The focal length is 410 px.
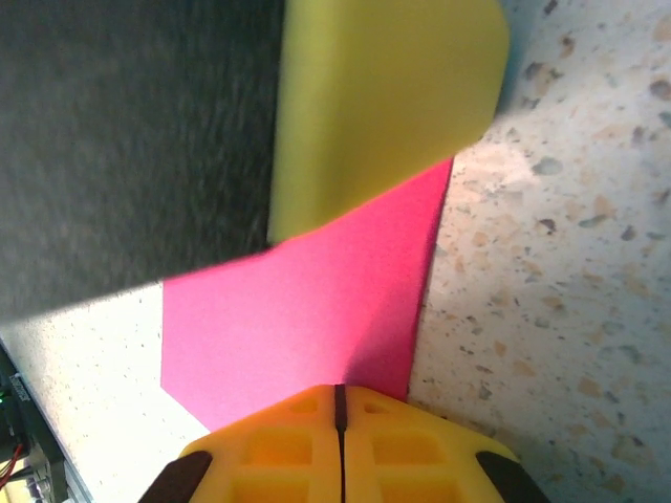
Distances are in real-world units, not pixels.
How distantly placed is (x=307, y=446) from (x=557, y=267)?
0.161 feet

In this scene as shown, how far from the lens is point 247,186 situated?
3.5cm

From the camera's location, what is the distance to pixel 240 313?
0.116m

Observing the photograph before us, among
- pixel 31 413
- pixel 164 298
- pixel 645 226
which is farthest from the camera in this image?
pixel 31 413

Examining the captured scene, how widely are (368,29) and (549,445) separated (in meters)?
0.067

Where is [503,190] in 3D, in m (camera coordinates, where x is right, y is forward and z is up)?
(0.026, 0.063, 0.010)

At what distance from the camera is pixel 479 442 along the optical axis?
2.52 inches

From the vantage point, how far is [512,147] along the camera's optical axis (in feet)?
0.199

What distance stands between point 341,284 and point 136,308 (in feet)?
0.379

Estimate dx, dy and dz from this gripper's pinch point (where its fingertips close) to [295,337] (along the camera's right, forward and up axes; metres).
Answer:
(-0.012, 0.009, 0.014)

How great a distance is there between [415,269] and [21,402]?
43.9cm

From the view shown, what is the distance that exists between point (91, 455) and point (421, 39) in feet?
1.049

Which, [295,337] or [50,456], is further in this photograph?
[50,456]

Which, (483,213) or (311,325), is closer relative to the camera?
(483,213)

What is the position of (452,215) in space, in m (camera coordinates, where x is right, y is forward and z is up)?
(0.019, 0.069, 0.007)

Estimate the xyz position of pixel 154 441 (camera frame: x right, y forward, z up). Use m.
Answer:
(-0.082, 0.183, -0.084)

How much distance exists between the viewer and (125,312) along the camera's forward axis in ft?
0.580

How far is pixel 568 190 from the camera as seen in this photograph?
5.7cm

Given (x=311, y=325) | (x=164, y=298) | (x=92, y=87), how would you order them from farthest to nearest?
(x=164, y=298) > (x=311, y=325) > (x=92, y=87)

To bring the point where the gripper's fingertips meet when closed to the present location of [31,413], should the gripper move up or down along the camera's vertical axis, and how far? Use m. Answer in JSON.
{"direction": "down", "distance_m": 0.104}

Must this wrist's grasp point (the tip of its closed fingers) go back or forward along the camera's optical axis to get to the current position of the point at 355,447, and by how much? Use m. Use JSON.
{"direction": "back", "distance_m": 0.030}

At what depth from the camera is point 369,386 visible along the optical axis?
0.088 metres

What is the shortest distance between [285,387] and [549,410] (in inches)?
2.60

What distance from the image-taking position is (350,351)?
0.090 m

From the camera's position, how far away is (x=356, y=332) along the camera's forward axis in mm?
87

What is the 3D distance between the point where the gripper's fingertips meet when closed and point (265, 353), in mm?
29

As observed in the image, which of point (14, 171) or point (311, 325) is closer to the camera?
point (14, 171)
